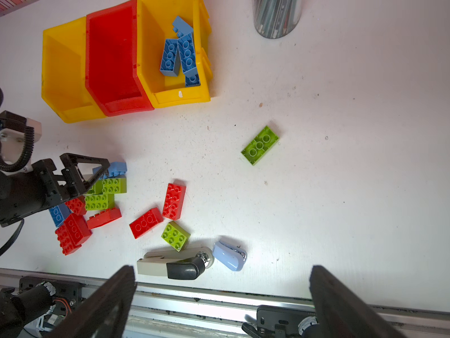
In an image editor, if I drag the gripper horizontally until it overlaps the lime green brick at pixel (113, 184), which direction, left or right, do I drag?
Left.
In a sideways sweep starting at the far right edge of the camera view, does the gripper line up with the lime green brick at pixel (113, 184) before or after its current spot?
After.
